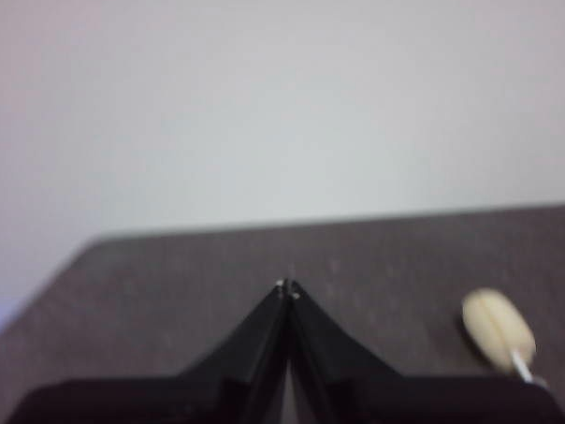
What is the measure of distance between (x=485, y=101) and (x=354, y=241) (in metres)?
0.339

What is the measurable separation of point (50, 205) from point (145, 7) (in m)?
0.376

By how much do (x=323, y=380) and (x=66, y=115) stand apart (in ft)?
2.475

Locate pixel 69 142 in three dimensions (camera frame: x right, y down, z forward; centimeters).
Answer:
(-35.9, -11.7, 72.5)

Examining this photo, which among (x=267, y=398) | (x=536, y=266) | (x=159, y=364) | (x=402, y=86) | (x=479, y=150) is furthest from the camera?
(x=479, y=150)

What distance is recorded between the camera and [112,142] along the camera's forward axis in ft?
2.390

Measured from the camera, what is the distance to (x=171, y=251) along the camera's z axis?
28.07 inches

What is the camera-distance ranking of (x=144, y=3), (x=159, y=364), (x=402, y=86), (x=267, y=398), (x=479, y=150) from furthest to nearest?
(x=479, y=150) → (x=402, y=86) → (x=144, y=3) → (x=159, y=364) → (x=267, y=398)

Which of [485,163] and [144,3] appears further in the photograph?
[485,163]

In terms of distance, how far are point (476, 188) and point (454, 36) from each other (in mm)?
278

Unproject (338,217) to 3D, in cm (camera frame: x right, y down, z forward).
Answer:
(10.5, 1.1, 79.8)

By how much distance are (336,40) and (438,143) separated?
0.256 meters

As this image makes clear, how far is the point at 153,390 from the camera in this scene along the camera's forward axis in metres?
0.056

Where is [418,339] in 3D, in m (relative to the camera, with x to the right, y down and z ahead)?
(0.151, 0.141, 0.471)

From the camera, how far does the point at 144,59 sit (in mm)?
688

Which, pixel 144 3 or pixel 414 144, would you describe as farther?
pixel 414 144

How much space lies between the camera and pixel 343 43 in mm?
695

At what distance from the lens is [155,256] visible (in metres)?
0.697

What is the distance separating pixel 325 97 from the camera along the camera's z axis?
0.721 meters

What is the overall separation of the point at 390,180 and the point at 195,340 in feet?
1.528

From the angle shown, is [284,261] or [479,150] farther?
[479,150]

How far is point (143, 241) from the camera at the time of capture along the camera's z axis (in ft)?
2.488

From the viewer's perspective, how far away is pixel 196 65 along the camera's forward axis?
695mm
